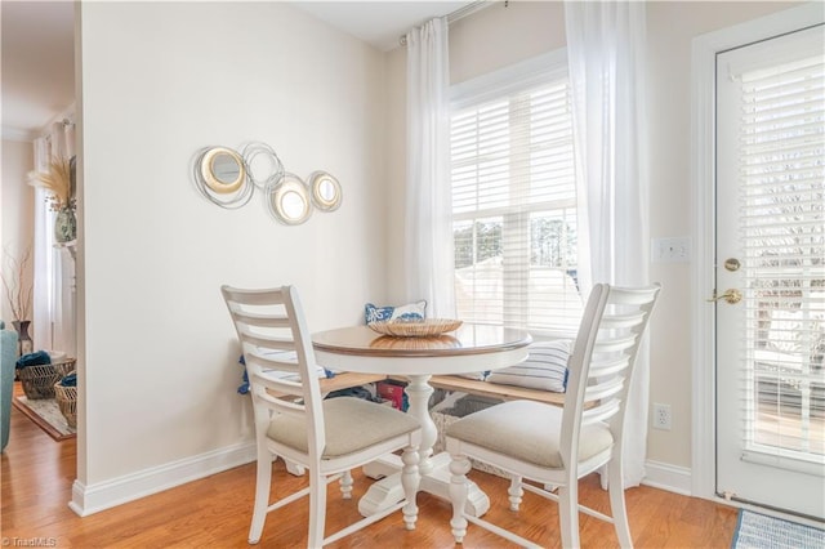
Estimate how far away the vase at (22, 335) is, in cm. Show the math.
Edge pixels: (20, 320), (29, 352)
Physical size ~ 37.0 cm
Size in the image = sqrt((29 - 20)**2 + (352 - 320)**2) = 33 px
Focal length ~ 460 px
Distance = focal length * physical size / size in the image = 460 * 37.0 / 33 = 515.8 cm
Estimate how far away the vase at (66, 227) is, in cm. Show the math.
Edge pixels: (65, 208), (65, 243)
Physical size ~ 28.7 cm
Size in the image = 243 - 208 = 35 px
Distance = focal length * physical size / size in the image = 460 * 28.7 / 35 = 377.2 cm
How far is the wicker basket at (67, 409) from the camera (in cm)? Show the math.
Edge pixels: (71, 386), (70, 429)
Physical size ~ 28.2 cm
Size in the image = sqrt((71 - 70)**2 + (429 - 386)**2) = 43 px
Distance = focal length * physical size / size in the image = 460 * 28.2 / 43 = 301.7 cm
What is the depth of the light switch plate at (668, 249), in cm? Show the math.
Edge pixels: (650, 249), (690, 249)
Physical size ~ 18.7 cm
Size in the image = 690 - 650 = 40 px
Distance = focal length * physical size / size in the image = 460 * 18.7 / 40 = 215.1 cm
